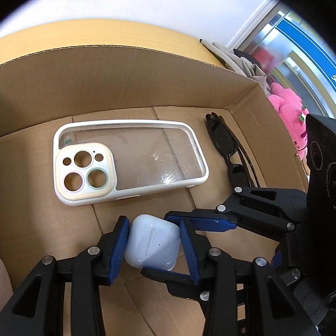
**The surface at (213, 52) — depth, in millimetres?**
It's 466 mm away.

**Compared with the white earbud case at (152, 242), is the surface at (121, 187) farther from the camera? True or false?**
True

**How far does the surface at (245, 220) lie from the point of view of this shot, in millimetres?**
It's 111 mm away.

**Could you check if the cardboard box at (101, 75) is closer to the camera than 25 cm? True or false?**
True

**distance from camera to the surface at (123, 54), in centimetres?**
Approximately 9.9 cm.

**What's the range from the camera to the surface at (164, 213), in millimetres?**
Around 140 mm.

